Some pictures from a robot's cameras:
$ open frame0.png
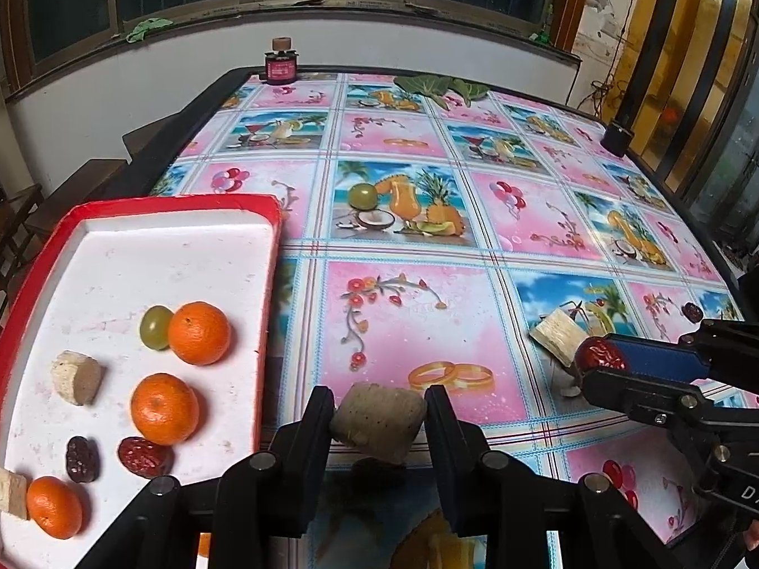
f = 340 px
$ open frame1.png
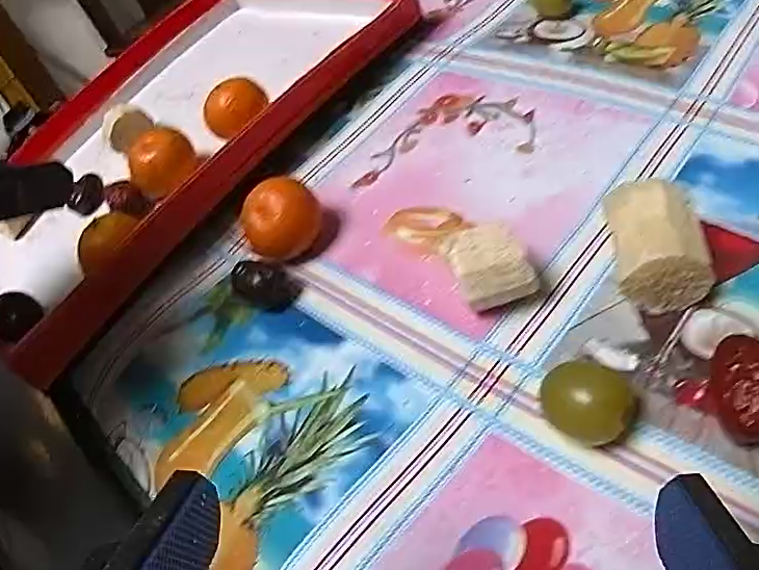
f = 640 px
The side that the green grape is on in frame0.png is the left.
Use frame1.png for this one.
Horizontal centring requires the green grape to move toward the left.
